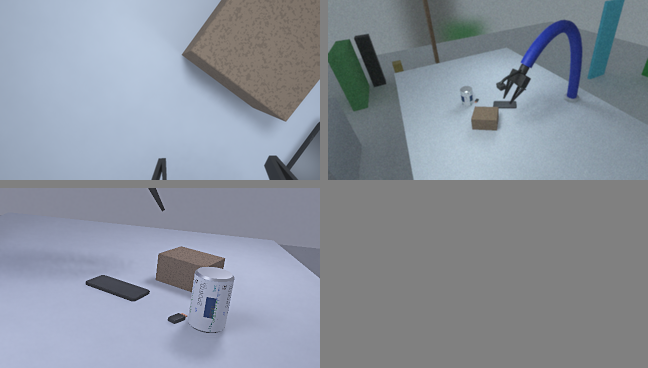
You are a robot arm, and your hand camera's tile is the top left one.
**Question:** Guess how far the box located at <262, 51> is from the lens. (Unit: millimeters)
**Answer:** 197 mm

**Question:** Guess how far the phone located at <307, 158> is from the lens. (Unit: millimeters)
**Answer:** 275 mm

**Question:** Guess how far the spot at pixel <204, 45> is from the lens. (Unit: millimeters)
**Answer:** 195 mm

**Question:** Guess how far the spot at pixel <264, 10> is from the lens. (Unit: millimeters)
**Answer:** 193 mm

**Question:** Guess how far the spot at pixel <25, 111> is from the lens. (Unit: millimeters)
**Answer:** 270 mm

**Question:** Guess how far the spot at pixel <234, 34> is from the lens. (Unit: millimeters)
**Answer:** 194 mm

